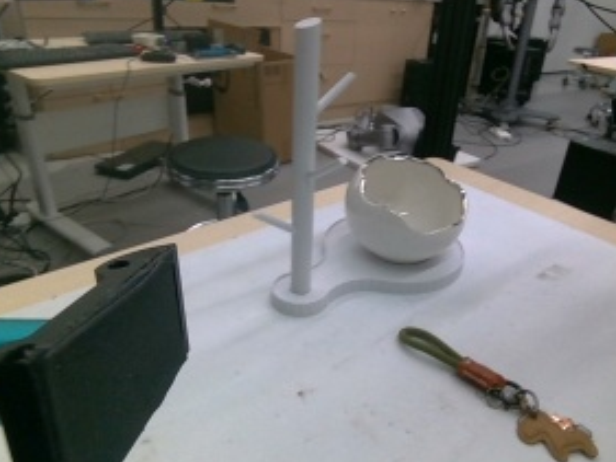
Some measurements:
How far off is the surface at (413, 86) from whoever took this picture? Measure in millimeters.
roughly 3481 mm

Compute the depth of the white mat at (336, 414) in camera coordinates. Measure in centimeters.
roughly 35.9 cm

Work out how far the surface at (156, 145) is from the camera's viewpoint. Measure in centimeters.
roughly 215.9 cm

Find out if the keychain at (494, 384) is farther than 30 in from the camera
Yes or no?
no

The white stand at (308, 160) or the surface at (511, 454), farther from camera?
the white stand at (308, 160)

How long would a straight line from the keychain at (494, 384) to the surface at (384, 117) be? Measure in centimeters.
roughly 240.1 cm

